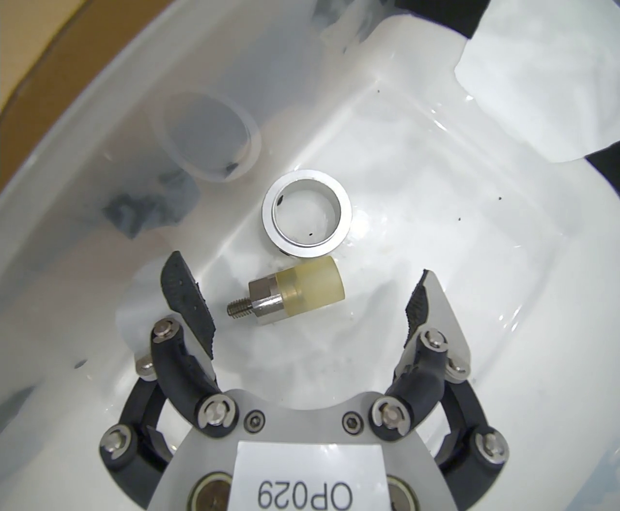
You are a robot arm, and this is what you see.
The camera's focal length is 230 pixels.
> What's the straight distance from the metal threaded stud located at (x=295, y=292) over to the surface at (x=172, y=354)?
0.059 m
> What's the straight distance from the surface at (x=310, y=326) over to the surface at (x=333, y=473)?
0.091 m
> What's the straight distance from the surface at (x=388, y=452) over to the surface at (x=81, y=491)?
0.206 m
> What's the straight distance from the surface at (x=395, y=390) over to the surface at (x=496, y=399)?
0.126 m
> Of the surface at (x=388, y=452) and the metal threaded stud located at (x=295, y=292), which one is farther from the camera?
The metal threaded stud located at (x=295, y=292) is further.
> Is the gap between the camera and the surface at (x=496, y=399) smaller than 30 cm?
Yes.
